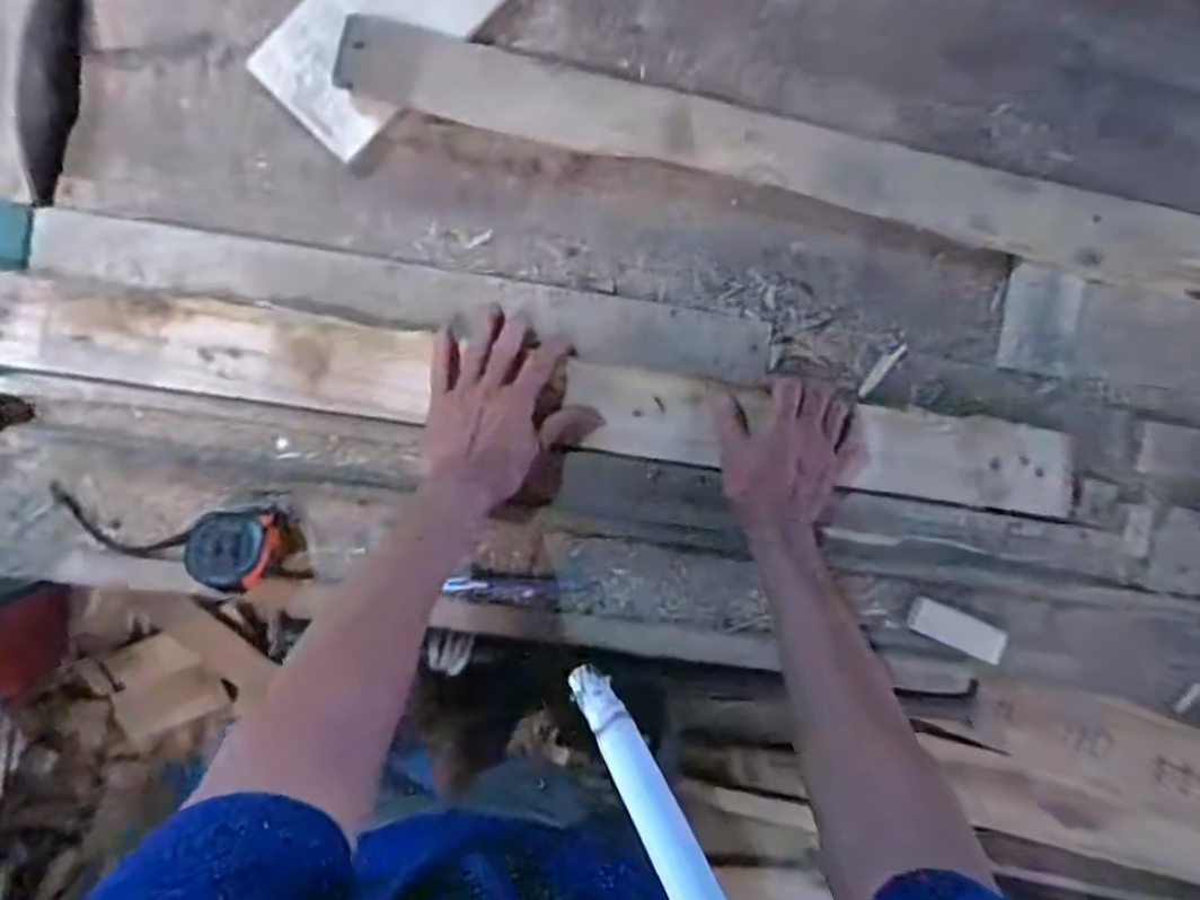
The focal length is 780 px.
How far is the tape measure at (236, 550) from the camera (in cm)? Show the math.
Endpoints: (183, 550), (304, 550)
Actual size ≈ 9.7 cm
Apparent size = 304 − 183 = 121 px
Depth = focal length × actual size ÷ apparent size = 780 × 9.7 ÷ 121 = 62.5 cm
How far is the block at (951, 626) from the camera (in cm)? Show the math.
Endpoints: (909, 609), (1004, 650)
Actual size ≈ 9.3 cm
Apparent size = √((1004 − 909)² + (650 − 609)²) = 103 px
Depth = focal length × actual size ÷ apparent size = 780 × 9.3 ÷ 103 = 70.4 cm
